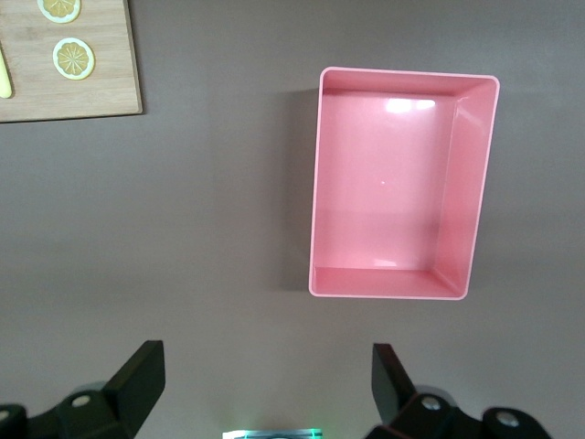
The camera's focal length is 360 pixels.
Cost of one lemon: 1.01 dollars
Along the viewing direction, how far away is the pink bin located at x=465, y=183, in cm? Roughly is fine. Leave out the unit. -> 54
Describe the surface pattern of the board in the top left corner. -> It has a pale wood grain pattern.
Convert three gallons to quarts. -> 12 quarts
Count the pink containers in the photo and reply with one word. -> One
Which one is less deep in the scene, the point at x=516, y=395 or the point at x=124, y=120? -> point at x=124, y=120
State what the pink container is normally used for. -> It is normally used for holding or storing things.
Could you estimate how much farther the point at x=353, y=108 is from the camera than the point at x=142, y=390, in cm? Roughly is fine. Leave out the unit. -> 44
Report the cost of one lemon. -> One lemon costs 1.01 dollars.
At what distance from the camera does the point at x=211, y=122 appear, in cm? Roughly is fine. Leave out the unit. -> 57
